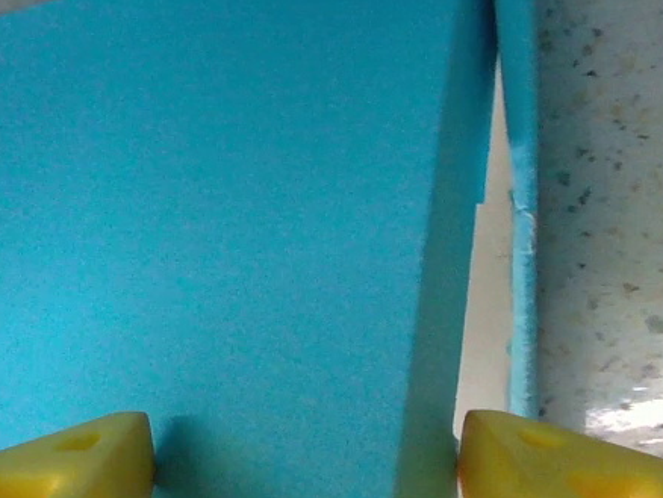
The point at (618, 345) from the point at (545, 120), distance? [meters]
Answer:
Best guess: 0.048 m.
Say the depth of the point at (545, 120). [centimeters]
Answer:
12.0 cm.
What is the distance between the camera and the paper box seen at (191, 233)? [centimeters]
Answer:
About 10.5 cm from the camera.
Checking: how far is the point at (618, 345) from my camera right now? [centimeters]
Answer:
The depth is 12.5 cm.
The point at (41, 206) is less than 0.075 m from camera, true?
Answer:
no
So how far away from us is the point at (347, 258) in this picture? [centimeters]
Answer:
Somewhere near 9.0 cm.
